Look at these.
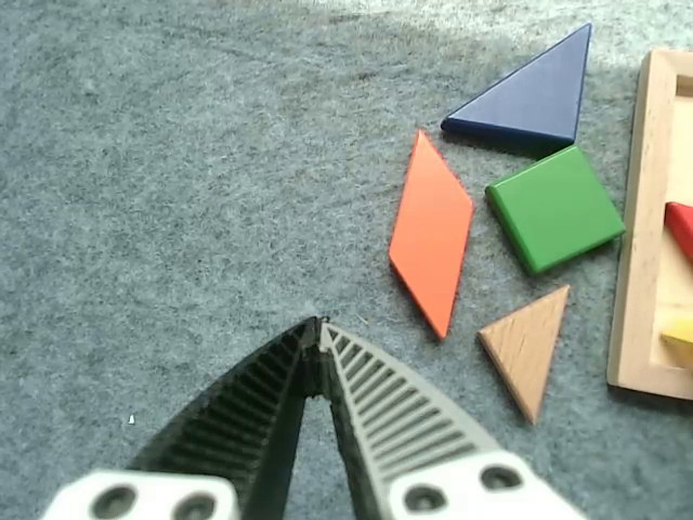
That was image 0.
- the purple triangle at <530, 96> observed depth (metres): 0.176
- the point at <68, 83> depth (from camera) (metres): 0.202
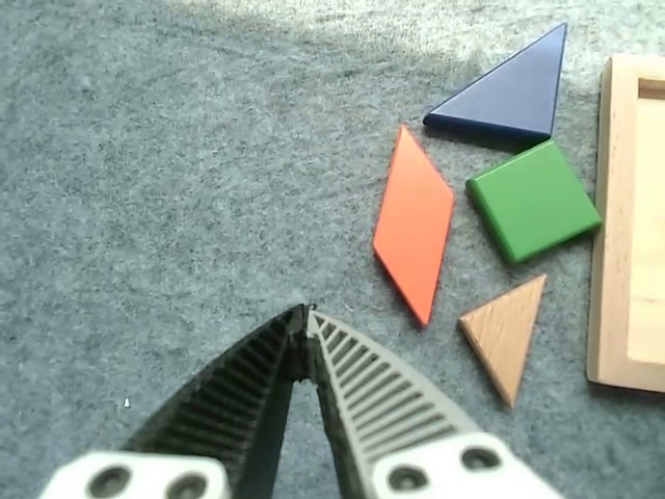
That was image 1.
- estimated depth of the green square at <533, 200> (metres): 0.170
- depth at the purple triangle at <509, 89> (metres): 0.177
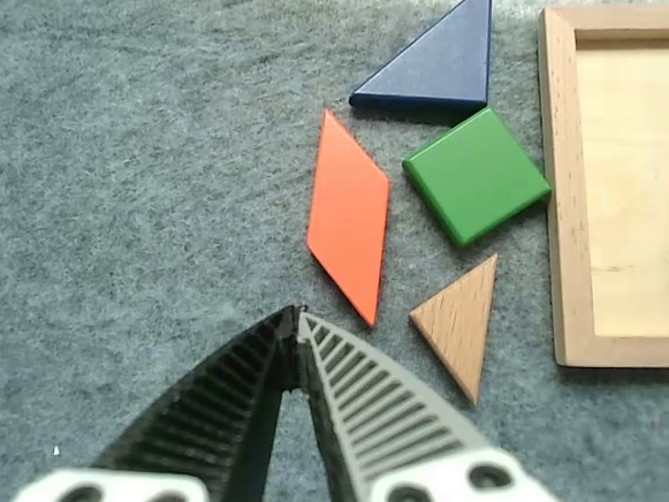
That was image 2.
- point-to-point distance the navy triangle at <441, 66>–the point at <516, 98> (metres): 0.030
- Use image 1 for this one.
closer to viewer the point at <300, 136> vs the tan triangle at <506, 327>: tan triangle at <506, 327>
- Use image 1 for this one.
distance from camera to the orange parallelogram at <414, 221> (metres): 0.171
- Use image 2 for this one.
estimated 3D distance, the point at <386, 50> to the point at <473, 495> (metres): 0.160
